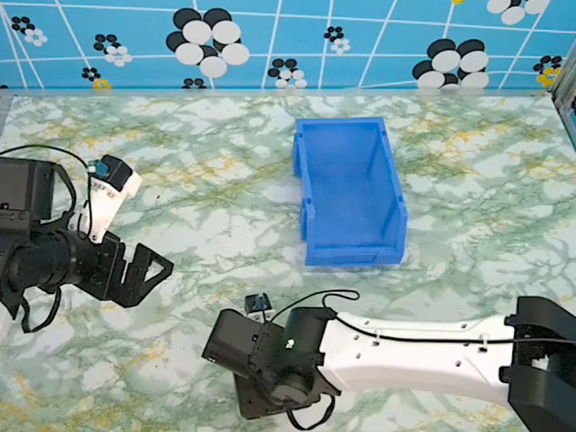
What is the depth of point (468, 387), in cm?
49.6
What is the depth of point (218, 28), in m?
1.153
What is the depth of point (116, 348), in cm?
89.6
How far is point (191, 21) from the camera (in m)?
1.148
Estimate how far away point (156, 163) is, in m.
1.113
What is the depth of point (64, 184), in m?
0.604
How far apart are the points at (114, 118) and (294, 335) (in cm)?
69.9
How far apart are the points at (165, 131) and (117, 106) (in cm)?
12.6
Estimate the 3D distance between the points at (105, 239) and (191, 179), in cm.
45.5
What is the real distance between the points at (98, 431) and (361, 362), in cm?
45.4
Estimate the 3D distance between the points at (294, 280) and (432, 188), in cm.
31.1
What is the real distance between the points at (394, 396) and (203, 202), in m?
0.434
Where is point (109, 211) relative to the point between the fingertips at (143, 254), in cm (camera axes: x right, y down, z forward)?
-2.4, -6.1, -8.3
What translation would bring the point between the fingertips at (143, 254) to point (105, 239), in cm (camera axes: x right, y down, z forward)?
-2.4, -3.4, -10.0
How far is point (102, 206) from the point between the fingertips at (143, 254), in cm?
11.1
